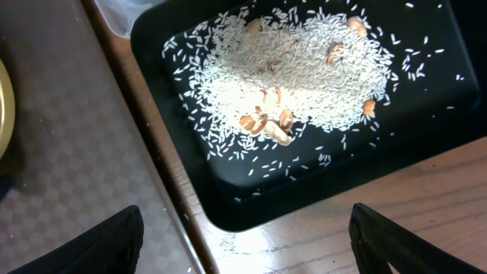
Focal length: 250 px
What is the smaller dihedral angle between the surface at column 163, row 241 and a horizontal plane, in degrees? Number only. 2
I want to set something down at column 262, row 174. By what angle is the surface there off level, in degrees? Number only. 1
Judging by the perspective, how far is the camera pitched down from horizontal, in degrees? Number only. 82
